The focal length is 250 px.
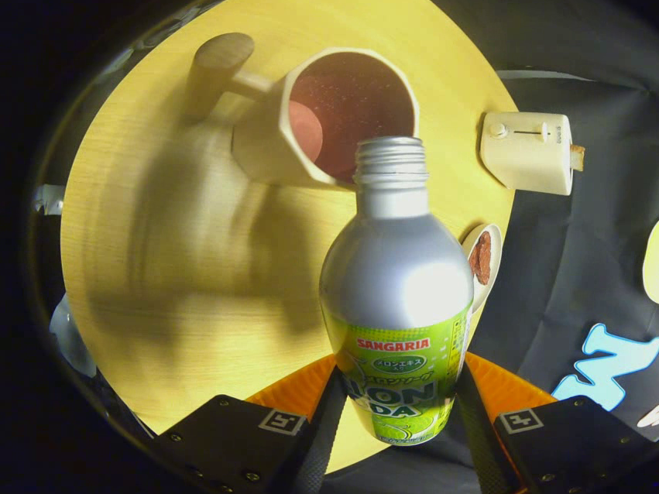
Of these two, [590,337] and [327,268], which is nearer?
[327,268]

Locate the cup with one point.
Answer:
(334, 117)

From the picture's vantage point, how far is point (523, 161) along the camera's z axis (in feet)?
1.067

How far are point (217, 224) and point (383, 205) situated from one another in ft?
0.633

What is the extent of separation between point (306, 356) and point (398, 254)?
27.8cm

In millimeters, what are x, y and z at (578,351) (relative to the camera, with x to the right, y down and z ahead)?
(617, 325, 358)

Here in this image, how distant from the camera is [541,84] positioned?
477mm

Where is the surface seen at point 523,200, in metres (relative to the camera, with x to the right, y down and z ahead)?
(0.539, -0.162, 0.555)

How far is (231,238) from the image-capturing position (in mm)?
239

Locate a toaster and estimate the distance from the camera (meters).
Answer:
(529,152), 0.307 meters

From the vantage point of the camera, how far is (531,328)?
487mm

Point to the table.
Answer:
(156,260)

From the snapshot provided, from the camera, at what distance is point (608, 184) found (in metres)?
0.343

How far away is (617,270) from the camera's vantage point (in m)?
0.314

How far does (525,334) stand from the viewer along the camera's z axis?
49.7 centimetres

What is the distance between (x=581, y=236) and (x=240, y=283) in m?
0.752

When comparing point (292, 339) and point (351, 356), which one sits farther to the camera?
point (292, 339)

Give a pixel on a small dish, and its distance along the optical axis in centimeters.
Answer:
(483, 259), 44.2 centimeters

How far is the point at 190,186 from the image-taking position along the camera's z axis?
0.685 ft

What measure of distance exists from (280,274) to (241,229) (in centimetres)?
6.9

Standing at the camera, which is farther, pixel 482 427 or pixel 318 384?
pixel 318 384

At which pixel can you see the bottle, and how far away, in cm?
(396, 291), 7.7 cm
